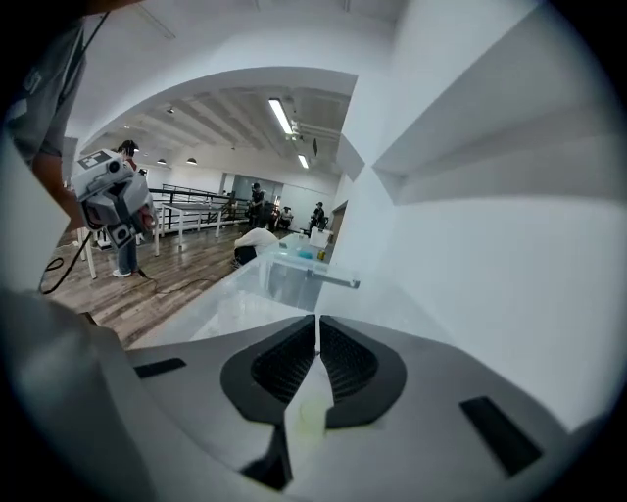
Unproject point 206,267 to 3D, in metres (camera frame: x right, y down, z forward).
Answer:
(-1.746, 0.317, 2.046)

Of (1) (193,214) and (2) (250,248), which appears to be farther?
(1) (193,214)

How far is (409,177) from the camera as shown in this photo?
1.705 ft

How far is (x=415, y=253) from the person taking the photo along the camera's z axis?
0.411 meters

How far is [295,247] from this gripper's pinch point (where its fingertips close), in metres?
1.560

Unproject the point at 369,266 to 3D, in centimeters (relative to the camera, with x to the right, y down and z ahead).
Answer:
(27.0, 9.2, 69.4)

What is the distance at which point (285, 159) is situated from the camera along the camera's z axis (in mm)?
4936

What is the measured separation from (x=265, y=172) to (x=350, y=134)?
528.0 centimetres

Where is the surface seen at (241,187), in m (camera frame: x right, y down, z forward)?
(-2.836, -2.311, 5.130)

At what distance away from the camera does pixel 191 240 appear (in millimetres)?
2779

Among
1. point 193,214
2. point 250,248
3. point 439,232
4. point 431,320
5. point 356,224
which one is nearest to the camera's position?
point 431,320

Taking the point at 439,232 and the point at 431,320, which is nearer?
the point at 431,320

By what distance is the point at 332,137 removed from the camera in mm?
2475

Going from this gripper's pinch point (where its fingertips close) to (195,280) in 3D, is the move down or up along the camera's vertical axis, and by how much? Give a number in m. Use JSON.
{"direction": "down", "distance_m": 0.399}

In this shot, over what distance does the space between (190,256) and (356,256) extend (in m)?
2.817

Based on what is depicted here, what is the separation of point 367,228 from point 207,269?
240.6 centimetres

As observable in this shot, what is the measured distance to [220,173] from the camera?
4857 mm

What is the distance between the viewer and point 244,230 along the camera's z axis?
484.2 cm

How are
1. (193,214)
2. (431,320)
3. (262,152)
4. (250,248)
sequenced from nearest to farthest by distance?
(431,320) < (250,248) < (193,214) < (262,152)

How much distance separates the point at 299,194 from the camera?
5.121 m

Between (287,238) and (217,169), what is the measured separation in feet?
17.746

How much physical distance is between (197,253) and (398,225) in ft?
10.263

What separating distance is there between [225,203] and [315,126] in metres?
4.127

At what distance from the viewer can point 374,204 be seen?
64.5cm

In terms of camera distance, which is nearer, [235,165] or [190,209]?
[190,209]

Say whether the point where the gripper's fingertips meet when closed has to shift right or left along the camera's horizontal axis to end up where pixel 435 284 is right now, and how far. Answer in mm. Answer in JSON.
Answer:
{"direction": "right", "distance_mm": 302}

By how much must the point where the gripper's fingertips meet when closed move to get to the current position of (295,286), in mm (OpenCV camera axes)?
(-55, 72, 351)
